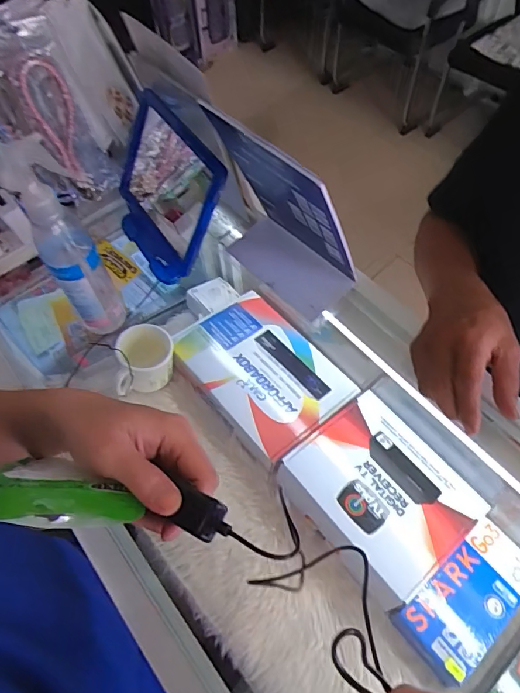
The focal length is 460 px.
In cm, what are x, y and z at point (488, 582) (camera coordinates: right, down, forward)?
(28.7, 29.6, 58.2)

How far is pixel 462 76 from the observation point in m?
2.35

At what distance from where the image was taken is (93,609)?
0.41 metres

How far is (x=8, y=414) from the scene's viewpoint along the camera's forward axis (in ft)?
1.22

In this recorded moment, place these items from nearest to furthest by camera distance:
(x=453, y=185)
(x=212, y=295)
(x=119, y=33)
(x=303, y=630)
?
(x=119, y=33) → (x=303, y=630) → (x=453, y=185) → (x=212, y=295)

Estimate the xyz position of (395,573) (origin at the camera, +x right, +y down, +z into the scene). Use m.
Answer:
(0.161, 0.269, 0.550)

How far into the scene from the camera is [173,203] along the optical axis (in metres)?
0.73

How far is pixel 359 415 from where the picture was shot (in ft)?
2.19

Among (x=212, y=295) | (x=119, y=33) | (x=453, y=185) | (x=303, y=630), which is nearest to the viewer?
(x=119, y=33)

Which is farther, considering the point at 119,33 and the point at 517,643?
the point at 517,643

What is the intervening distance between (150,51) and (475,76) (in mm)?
2422

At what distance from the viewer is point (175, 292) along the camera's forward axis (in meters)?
0.85

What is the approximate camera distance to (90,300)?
0.47 meters

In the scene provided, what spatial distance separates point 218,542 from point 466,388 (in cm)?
38.0

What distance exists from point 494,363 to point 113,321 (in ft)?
1.28

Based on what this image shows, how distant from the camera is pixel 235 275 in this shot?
81.7 centimetres

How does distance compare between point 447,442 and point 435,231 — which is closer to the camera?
point 435,231

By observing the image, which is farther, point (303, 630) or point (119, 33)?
point (303, 630)

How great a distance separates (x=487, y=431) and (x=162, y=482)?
0.33m

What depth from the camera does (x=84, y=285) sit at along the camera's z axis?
0.45m

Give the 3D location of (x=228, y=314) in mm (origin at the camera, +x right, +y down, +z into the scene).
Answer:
(-53, -53, 776)

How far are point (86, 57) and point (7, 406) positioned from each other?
41.0 centimetres

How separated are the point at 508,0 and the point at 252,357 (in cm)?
228.6
